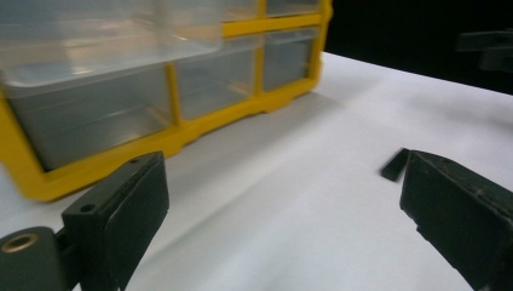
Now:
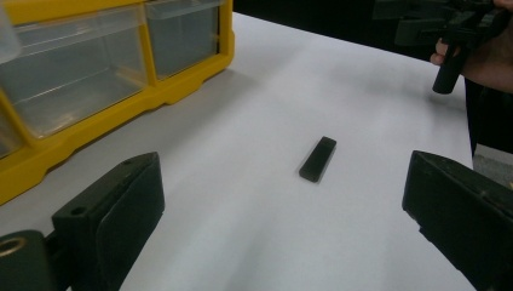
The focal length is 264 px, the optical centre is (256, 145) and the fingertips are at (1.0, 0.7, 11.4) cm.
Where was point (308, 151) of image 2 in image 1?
[388, 157]
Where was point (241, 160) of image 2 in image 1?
[326, 158]
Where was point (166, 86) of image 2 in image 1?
[266, 97]
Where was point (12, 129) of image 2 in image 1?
[171, 112]
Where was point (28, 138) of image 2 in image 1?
[179, 120]
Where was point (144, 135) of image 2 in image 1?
[247, 132]
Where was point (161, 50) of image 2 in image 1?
[266, 69]
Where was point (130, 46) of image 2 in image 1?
[244, 66]
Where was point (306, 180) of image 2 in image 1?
[386, 178]
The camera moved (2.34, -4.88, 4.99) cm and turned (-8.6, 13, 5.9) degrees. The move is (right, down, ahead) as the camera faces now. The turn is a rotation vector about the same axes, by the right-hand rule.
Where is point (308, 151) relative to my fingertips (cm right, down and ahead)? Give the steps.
Match in image 1: (388, 157)
Lens distortion: small
Without the rotation = (388, 157) rotated by (8.6, -13, -5.9) degrees = (319, 108)
Shift in y = 108 - 151 = -43 px
Pixels from centre = 108 - 145 = -37 px
Depth = (focal length · move down - pixels from centre · move ahead) / shift = (264 · (-4.88) - (-37) · 4.99) / (-43) = (-1288.32 - (-184.63)) / (-43) = -1103.69 / (-43) = 25.7 cm
Right of the camera = (x - centre x) · depth / focal length = (308 - 256) · 25.7 / 264 = 5.1 cm
Down from the camera = (y - centre y) · depth / focal length = (151 - 145) · 25.7 / 264 = 0.6 cm
Offset = (right, down, depth) - fingertips = (5.1, 0.6, 25.7) - (1.0, 0.7, 11.4) = (4.1, -0.1, 14.3) cm
Between the fingers? no
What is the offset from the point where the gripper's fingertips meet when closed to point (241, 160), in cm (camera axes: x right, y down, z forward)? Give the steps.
Match in image 1: (326, 158)
Lens distortion: small
Without the rotation = (326, 158) rotated by (8.6, -13, -5.9) degrees = (264, 114)
Shift in y = 114 - 160 = -46 px
Pixels from centre = 114 - 145 = -31 px
Depth = (focal length · move down - pixels from centre · move ahead) / shift = (264 · (-4.88) - (-31) · 4.99) / (-46) = (-1288.32 - (-154.69)) / (-46) = -1133.63 / (-46) = 24.6 cm
Right of the camera = (x - centre x) · depth / focal length = (241 - 256) · 24.6 / 264 = -1.4 cm
Down from the camera = (y - centre y) · depth / focal length = (160 - 145) · 24.6 / 264 = 1.4 cm
Offset = (right, down, depth) - fingertips = (-1.4, 1.4, 24.6) - (1.0, 0.7, 11.4) = (-2.4, 0.7, 13.2) cm
Between the fingers? no
